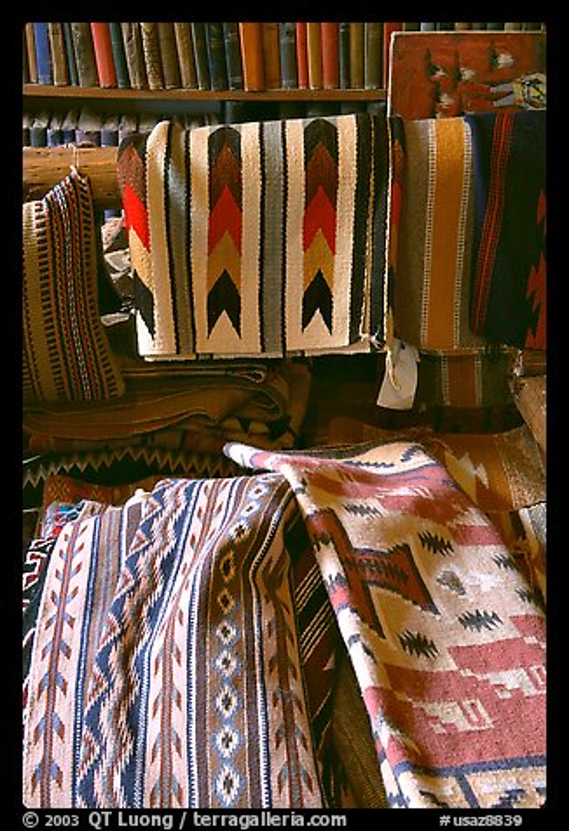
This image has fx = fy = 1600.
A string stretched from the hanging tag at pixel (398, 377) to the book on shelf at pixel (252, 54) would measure 1.51 m.
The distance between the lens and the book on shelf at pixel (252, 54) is 4.16 m.
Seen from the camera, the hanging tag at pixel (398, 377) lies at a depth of 2.96 m.
